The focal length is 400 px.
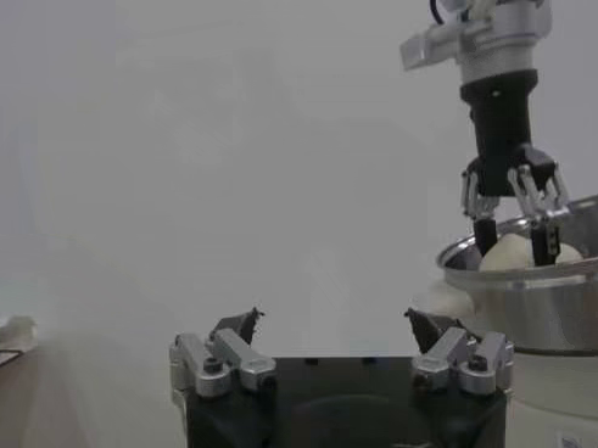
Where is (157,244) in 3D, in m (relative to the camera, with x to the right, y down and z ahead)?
(-0.232, 0.033, 0.666)

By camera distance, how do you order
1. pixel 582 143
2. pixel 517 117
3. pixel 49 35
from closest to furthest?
pixel 517 117
pixel 49 35
pixel 582 143

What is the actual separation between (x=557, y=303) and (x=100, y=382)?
669 millimetres

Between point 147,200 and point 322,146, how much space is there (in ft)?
0.990

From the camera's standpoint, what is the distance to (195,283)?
675 millimetres

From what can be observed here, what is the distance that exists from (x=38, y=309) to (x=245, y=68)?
0.513 metres

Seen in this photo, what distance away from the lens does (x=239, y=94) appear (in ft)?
2.195

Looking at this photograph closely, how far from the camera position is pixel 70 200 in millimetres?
649

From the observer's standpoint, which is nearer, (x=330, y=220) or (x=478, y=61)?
(x=478, y=61)

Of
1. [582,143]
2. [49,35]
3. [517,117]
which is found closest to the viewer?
[517,117]

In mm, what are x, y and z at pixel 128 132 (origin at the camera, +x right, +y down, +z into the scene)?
(-275, -148, 655)

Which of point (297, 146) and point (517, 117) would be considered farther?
point (297, 146)

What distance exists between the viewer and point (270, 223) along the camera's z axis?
68.5 centimetres

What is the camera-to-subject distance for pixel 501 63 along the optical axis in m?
0.350

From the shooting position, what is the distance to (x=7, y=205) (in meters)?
0.639

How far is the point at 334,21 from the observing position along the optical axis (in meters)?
0.674

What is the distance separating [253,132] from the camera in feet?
2.212

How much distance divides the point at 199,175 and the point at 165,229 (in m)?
0.104

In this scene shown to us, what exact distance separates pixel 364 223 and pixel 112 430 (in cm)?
54.6

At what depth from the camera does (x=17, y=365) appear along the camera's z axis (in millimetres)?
643

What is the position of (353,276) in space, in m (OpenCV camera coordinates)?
(0.097, 0.093, 0.704)

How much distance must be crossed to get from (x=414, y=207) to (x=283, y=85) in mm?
310

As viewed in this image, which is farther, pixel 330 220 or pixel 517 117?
pixel 330 220
